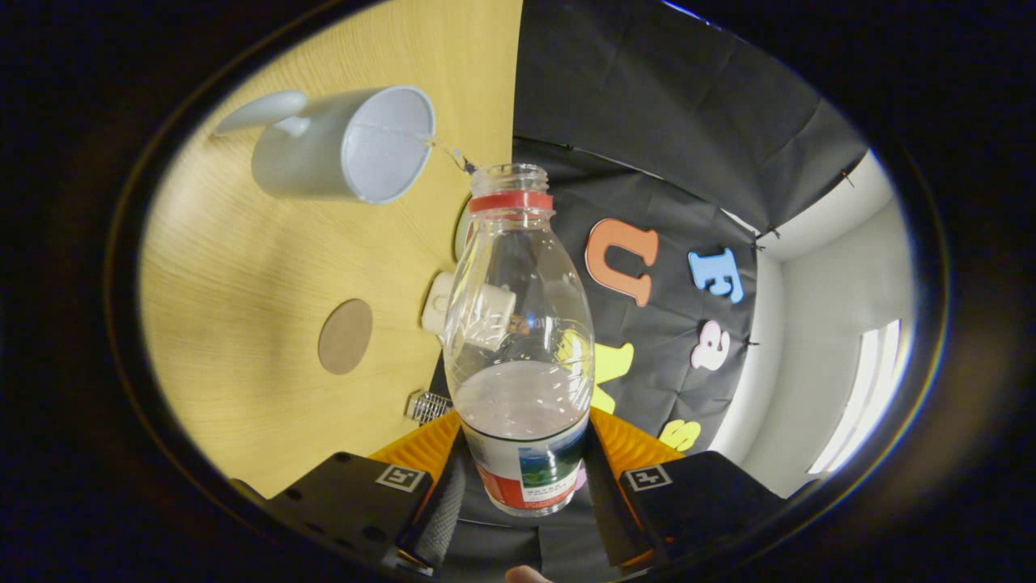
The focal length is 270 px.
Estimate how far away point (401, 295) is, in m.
0.40
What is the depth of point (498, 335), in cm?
8.9
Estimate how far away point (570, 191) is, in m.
0.90
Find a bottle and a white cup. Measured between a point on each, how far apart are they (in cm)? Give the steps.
Bottle: pixel (520, 329), depth ≈ 8.9 cm
White cup: pixel (343, 148), depth ≈ 7.5 cm
Difference across the image ≈ 11.7 cm
Depth difference = 8.9 - 7.5 = 1.4 cm
Straight-line distance = √(difference across the image² + depth difference²) = √(11.7² + 1.4²) = 11.8 cm
